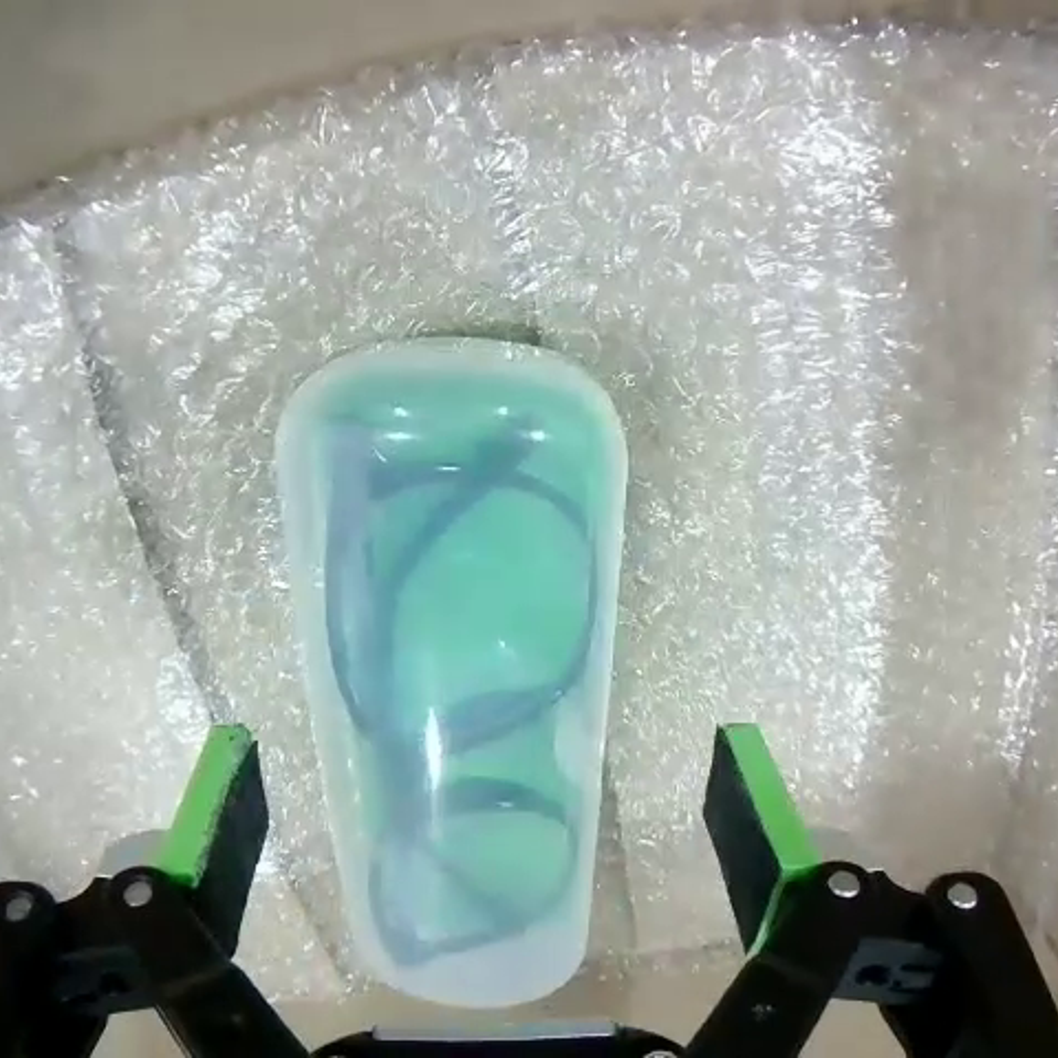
> Could you estimate how far the mint-green translucent case is from the camera in m?
0.152
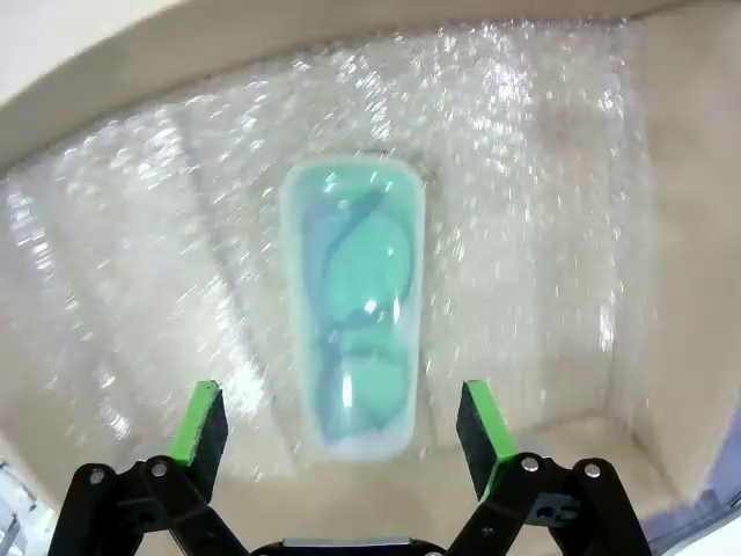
> Could you estimate how far the mint-green case is from the camera in m?
0.192
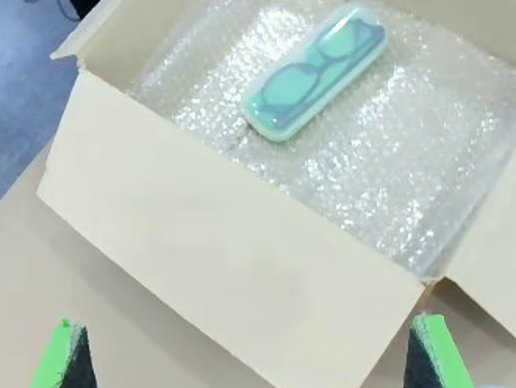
> Could you estimate how far the box is from the camera in m?
0.414
